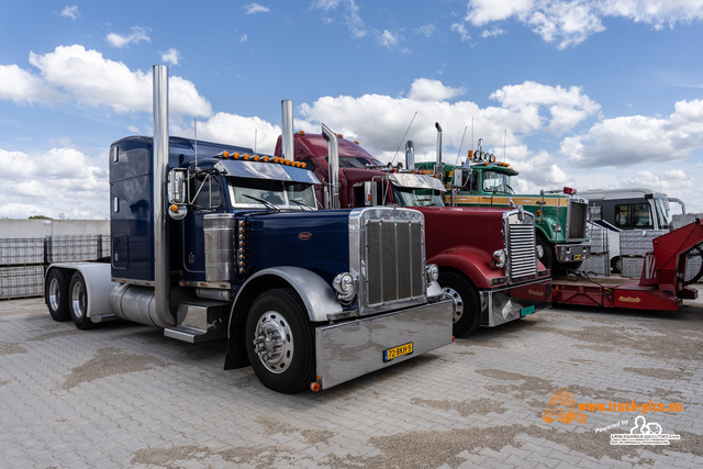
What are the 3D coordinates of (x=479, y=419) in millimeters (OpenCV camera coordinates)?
(1072, 1546, 4152)

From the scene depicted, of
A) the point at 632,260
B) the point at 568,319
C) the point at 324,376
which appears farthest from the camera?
the point at 632,260

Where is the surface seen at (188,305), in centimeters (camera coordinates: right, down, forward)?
(-202, 88, 614)

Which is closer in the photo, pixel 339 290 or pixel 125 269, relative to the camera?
pixel 339 290

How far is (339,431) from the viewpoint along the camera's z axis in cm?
396

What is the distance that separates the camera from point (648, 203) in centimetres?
1622

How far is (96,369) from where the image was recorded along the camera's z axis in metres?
5.85

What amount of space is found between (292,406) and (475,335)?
150 inches

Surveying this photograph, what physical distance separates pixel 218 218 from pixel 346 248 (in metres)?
1.71

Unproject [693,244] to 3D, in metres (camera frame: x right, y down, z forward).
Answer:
(5.75, 0.17, 8.33)

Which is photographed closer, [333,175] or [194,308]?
[194,308]

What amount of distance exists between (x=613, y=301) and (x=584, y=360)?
3.61 meters

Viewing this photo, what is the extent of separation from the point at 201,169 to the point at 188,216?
2.25 ft

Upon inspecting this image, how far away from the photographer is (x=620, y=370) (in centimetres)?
557

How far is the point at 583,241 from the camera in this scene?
38.0 feet

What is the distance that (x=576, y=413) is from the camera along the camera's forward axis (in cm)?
427

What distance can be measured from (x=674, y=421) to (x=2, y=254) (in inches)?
549

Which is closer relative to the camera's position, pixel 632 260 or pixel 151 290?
pixel 151 290

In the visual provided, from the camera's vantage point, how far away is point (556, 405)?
4445 millimetres

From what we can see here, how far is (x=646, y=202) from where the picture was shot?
16266 mm

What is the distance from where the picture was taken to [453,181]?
9.98 metres

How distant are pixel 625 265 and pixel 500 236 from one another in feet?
29.9

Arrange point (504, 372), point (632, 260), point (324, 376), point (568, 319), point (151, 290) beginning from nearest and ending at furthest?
point (324, 376) → point (504, 372) → point (151, 290) → point (568, 319) → point (632, 260)
